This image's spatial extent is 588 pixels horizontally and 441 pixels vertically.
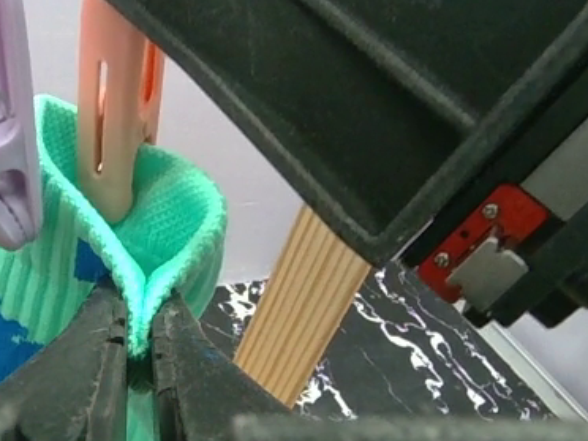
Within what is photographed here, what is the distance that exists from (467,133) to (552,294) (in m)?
0.03

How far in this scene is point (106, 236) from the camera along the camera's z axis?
0.442 ft

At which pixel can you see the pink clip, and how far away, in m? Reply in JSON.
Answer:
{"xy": [114, 98], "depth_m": 0.147}

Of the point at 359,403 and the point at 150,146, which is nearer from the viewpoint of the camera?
the point at 150,146

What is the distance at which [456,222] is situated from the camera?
0.11 metres

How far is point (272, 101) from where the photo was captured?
0.12 m

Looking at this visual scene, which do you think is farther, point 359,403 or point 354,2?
point 359,403

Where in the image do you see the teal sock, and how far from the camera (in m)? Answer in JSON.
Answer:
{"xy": [22, 280], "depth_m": 0.156}

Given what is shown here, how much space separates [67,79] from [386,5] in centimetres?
43.3

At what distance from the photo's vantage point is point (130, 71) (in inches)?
5.62

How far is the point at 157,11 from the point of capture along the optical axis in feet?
0.41

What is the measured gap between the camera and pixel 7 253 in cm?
15.5

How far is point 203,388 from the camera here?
8.7 cm

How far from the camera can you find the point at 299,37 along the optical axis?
0.379ft

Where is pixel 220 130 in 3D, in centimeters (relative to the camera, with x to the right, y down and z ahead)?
(-6.6, -8.0, 60.6)

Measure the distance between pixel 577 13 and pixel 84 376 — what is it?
0.255 ft

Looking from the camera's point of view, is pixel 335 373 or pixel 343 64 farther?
pixel 335 373

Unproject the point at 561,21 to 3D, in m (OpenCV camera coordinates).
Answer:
(0.035, -0.027, 0.100)

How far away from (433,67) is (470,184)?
0.02 meters
